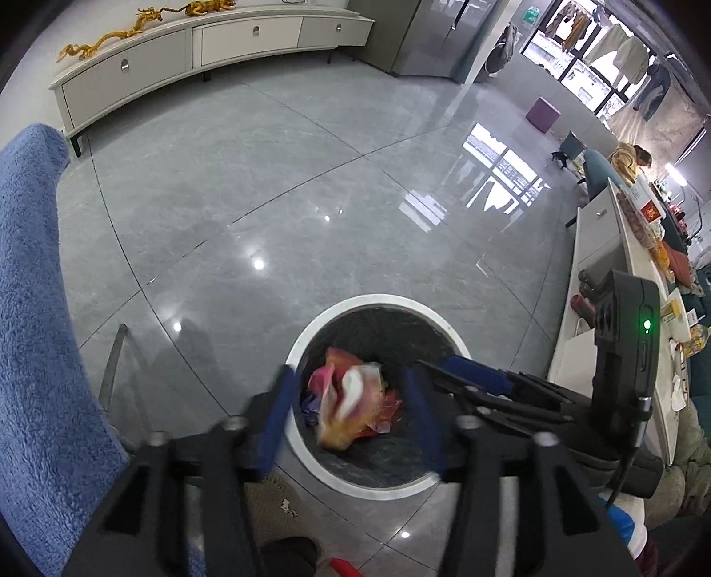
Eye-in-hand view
d_depth(pixel (320, 362), the white-rimmed trash bin at (307, 342)) ... 100 millimeters.
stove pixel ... No stove visible.
pink-yellow wrapper pixel ... (351, 404)
point-to-point distance pixel (331, 146)–pixel (430, 98) ... 1086 millimeters.
